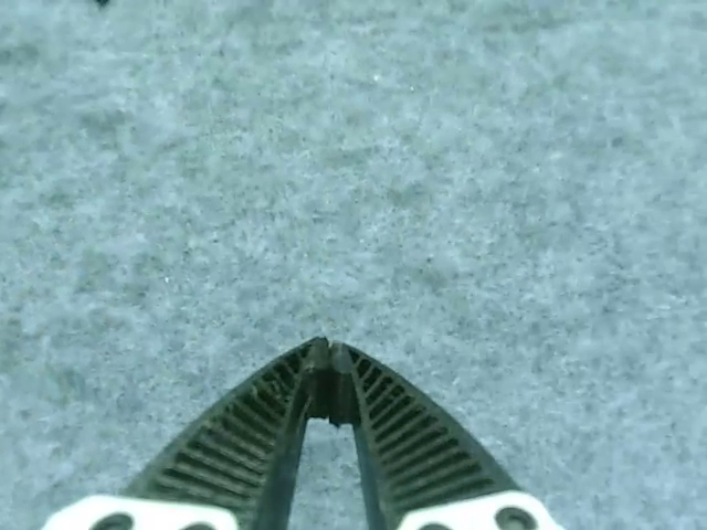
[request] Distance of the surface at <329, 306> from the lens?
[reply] About 14.8 centimetres
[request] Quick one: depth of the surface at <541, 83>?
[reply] About 15.7 centimetres
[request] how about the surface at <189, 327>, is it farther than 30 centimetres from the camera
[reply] No
